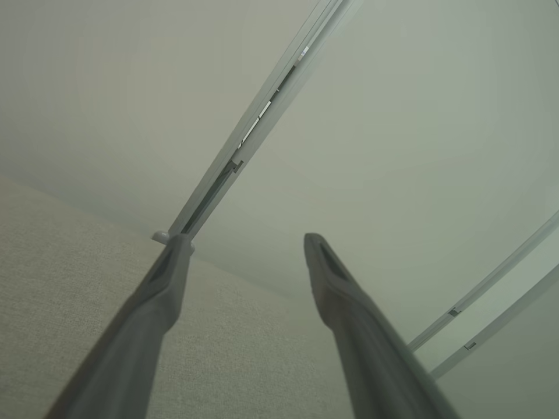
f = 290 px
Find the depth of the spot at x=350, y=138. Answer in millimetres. 744
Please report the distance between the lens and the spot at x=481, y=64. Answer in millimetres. 749
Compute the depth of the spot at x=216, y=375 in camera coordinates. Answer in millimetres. 277
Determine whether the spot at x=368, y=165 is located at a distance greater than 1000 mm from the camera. nope
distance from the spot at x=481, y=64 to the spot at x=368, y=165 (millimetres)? 359
